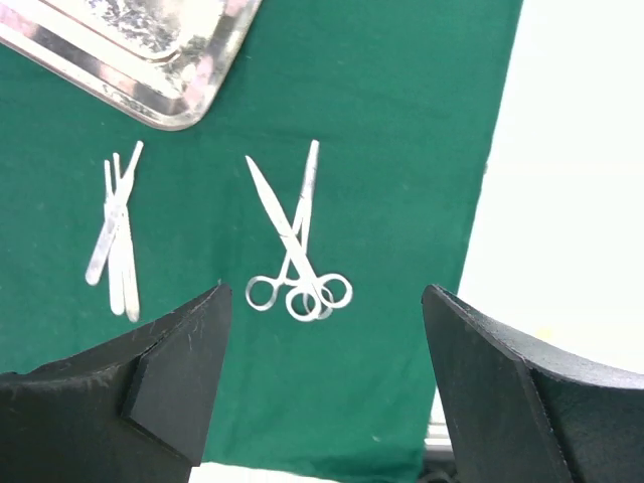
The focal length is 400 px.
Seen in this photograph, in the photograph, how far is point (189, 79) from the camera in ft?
0.91

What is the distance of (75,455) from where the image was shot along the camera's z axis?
0.202 feet

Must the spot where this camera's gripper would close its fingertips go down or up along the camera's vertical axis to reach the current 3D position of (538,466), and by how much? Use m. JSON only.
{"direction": "down", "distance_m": 0.022}

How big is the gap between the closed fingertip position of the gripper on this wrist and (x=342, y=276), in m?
0.17

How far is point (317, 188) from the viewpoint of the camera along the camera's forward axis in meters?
0.30

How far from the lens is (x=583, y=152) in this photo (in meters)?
0.30

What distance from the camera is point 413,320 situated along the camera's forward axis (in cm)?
33.0

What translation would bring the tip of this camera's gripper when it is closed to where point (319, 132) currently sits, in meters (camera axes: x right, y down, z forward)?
(-0.006, -0.103, 0.142)

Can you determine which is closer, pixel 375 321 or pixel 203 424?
pixel 203 424

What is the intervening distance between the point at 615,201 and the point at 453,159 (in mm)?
136

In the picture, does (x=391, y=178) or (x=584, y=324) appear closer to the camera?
(x=391, y=178)

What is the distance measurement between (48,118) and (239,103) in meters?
0.14

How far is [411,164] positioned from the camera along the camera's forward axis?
0.977 feet

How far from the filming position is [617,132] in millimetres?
295

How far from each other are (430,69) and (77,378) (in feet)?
0.94

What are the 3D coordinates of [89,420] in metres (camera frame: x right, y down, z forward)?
(-0.038, 0.027, 0.061)

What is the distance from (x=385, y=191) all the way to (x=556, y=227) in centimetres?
14.2

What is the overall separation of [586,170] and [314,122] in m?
0.21

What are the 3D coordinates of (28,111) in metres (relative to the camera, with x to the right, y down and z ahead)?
(-0.219, -0.099, 0.284)

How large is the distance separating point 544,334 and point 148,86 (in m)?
0.37

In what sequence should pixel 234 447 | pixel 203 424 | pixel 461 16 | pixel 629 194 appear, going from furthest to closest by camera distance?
pixel 234 447 > pixel 629 194 > pixel 461 16 > pixel 203 424

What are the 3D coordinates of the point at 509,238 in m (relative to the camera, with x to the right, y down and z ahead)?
(0.144, -0.007, 0.316)

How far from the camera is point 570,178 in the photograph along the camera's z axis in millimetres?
304

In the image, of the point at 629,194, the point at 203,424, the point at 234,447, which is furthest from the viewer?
the point at 234,447

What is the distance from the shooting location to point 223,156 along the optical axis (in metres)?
0.29

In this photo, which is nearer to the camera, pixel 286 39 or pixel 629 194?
pixel 286 39

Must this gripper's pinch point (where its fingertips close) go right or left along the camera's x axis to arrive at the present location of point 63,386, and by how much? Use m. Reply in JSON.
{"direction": "left", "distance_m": 0.036}
